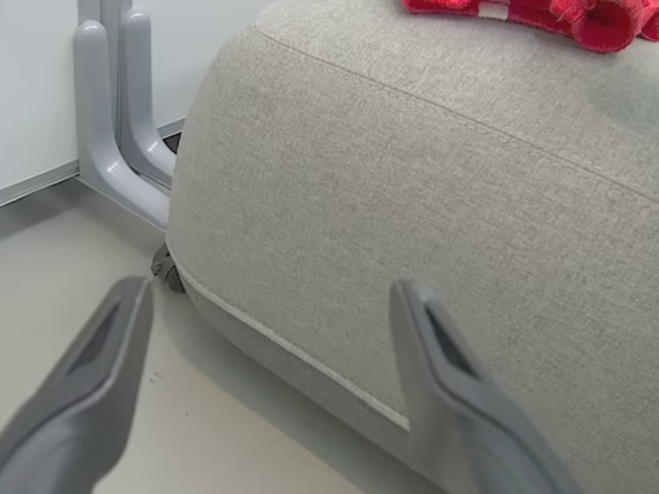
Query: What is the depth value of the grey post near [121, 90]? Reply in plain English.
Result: About 67.8 centimeters.
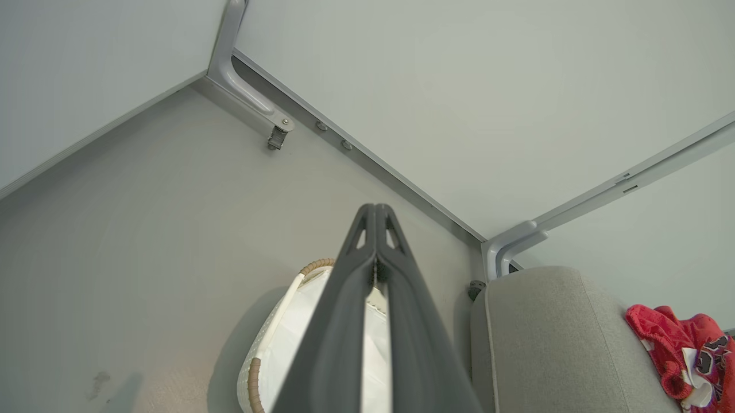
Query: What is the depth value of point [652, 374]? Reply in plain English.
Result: About 46.1 centimeters.
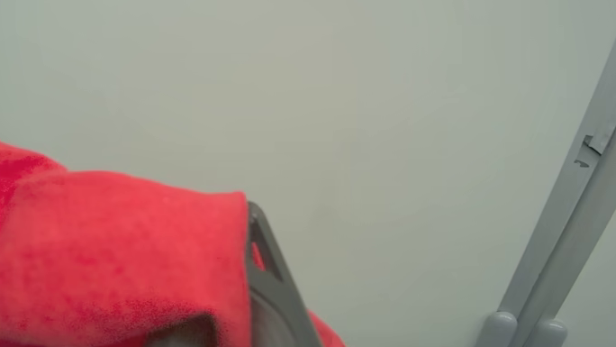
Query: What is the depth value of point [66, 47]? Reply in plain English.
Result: About 59.2 centimeters.
